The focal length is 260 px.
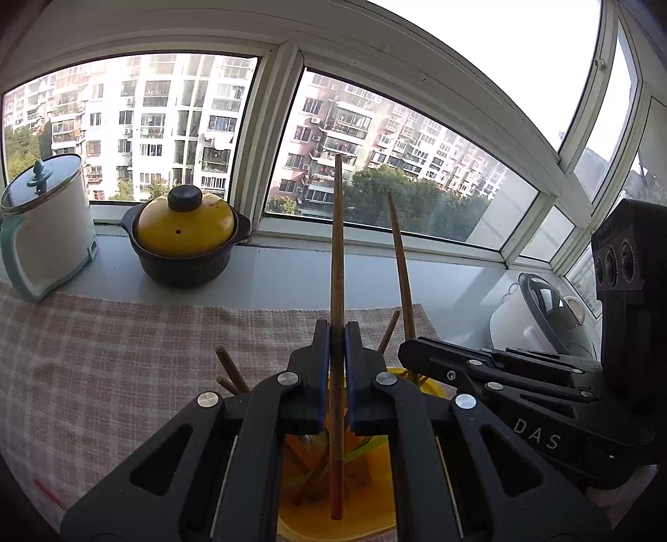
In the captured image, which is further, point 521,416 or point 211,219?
point 211,219

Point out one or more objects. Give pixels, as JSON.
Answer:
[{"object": "chopstick", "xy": [336, 250]}, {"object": "yellow bin", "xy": [375, 521]}]

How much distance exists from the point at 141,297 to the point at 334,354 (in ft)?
1.04

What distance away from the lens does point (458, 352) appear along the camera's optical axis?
121 millimetres

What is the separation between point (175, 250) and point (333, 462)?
0.918ft

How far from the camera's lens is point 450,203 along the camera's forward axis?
1.982 feet

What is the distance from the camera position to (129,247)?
33.1 centimetres

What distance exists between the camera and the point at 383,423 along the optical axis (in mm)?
66

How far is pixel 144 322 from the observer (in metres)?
0.26

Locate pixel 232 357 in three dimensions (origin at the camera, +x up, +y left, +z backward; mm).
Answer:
(-113, 122, -277)

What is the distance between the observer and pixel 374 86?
0.34 metres

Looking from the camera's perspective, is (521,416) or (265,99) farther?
(265,99)

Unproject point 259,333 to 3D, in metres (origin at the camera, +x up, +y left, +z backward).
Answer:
(-0.092, 0.098, -0.317)

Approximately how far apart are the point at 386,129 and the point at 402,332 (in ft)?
1.20

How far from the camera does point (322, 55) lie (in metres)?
0.27

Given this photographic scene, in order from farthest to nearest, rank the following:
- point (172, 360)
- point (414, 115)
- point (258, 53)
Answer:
point (414, 115)
point (258, 53)
point (172, 360)

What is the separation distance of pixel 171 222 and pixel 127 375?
7.73 inches

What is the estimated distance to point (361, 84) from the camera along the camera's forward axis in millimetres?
341
